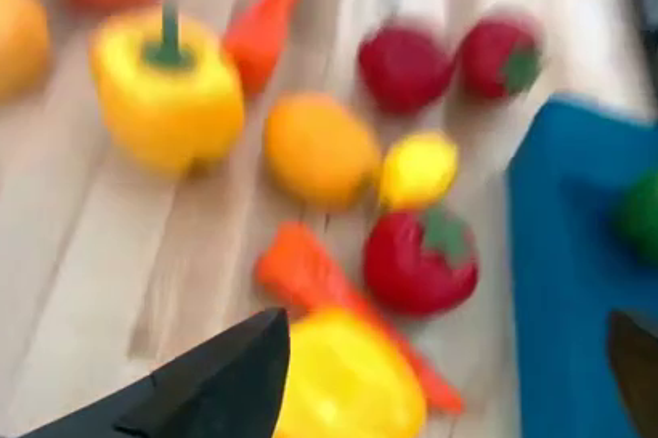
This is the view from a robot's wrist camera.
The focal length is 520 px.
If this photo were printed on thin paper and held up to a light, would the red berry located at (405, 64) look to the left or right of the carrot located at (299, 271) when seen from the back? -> Left.
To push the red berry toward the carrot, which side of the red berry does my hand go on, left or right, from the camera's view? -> Right.
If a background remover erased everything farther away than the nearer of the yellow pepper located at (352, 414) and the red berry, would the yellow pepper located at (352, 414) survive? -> Yes.
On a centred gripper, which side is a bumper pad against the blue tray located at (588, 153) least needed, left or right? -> Left.
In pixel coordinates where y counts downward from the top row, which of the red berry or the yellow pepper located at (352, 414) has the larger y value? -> The yellow pepper.
